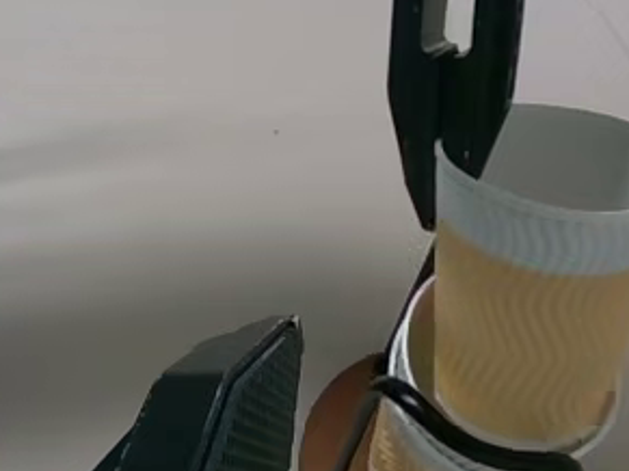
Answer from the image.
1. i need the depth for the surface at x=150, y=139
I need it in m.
I'd estimate 0.434 m.
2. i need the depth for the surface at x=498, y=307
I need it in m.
I'd estimate 0.222 m.
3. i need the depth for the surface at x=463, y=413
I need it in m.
I'd estimate 0.257 m.
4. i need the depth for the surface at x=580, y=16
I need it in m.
I'd estimate 0.541 m.
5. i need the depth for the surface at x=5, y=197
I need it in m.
I'd estimate 0.404 m.
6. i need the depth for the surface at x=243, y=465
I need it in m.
I'd estimate 0.078 m.
